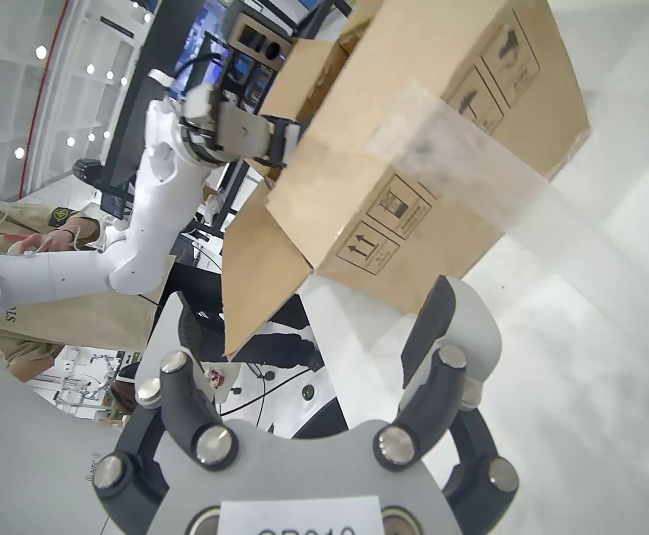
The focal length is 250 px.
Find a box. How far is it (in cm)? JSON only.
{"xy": [338, 214], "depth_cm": 18.3}
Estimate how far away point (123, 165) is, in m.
0.716
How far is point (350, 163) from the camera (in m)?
0.186
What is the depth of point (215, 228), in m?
0.816
